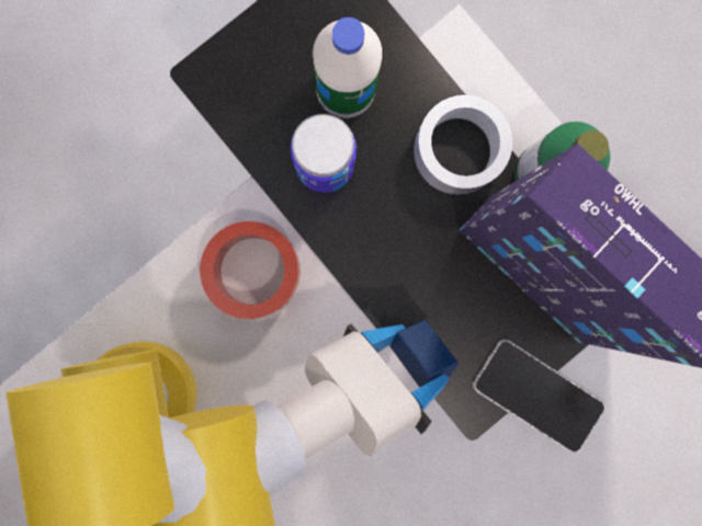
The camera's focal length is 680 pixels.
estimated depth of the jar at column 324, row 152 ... 26.5in.
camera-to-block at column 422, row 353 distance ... 25.1in.
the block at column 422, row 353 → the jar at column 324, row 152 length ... 8.6in.
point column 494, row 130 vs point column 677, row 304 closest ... Point column 677, row 304.
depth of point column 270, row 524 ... 20.5in.
